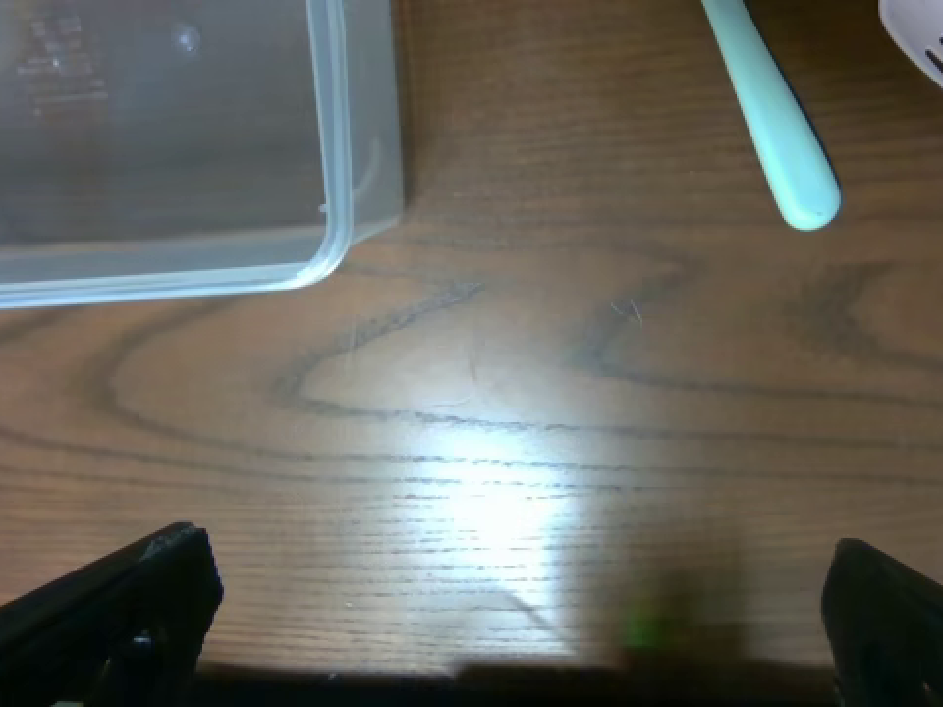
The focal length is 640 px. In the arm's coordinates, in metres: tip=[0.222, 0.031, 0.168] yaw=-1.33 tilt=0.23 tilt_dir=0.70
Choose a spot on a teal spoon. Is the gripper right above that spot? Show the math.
Teal spoon: at (802, 183)
Where the gripper would land: (557, 339)
Error right in the image ~ 0.090 m
Error up in the image ~ 0.063 m
Image right, in the arm's axes = (cos(yaw), sin(yaw)) = (cos(-1.33), sin(-1.33)) = (0.238, -0.971)
Image up, in the arm's axes = (-sin(yaw), cos(yaw)) = (0.971, 0.238)
Move = error right * image right + error up * image up = 0.090 * (0.238, -0.971) + 0.063 * (0.971, 0.238) = (0.083, -0.072) m
Goal = tip + move = (0.222, 0.031) + (0.083, -0.072) = (0.305, -0.041) m
Length of the move = sqrt(0.083**2 + (-0.072)**2) = 0.110 m
Lined up (within 0.02 m)? 0.110 >= 0.02, so no
